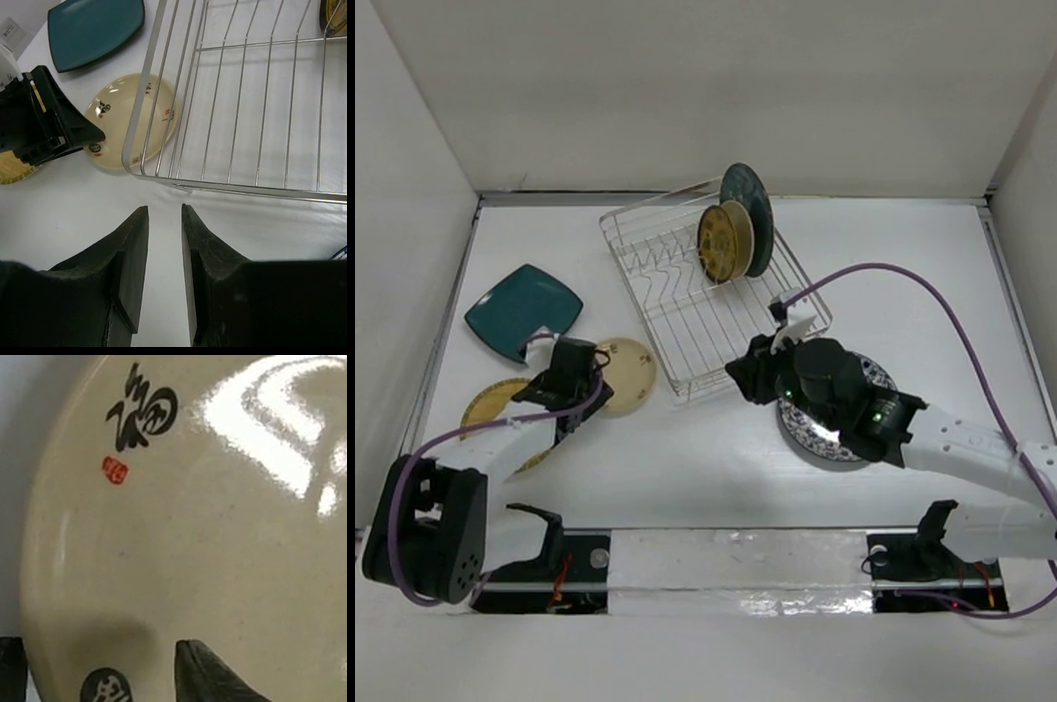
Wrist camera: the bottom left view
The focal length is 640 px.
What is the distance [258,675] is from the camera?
0.562 ft

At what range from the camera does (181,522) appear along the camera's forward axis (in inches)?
6.07

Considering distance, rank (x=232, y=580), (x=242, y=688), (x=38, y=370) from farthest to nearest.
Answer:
1. (x=232, y=580)
2. (x=38, y=370)
3. (x=242, y=688)

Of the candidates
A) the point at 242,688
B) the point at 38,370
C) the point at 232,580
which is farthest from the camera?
the point at 232,580

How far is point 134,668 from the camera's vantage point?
156mm

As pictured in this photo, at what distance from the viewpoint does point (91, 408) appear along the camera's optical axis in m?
0.135

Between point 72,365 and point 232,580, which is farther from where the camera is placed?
point 232,580

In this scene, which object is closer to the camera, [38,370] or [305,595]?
[38,370]

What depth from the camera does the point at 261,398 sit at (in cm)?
15.5

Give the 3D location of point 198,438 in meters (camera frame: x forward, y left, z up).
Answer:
(0.151, -0.005, 0.021)

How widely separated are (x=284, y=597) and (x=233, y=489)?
0.033 metres

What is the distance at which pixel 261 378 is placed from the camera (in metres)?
0.154

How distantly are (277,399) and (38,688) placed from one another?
8.9 centimetres

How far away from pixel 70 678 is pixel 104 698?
0.011 m

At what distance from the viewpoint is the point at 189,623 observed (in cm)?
16.0

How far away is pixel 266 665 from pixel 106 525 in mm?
61

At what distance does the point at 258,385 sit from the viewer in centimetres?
15.4

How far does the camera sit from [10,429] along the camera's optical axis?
139 millimetres

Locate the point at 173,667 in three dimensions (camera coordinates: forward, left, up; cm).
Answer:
(16.1, 0.0, -3.5)

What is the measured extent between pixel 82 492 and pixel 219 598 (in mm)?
46

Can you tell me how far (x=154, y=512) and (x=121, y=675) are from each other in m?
0.041

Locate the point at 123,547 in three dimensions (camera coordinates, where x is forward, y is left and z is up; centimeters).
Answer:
(14.8, 1.2, -0.5)
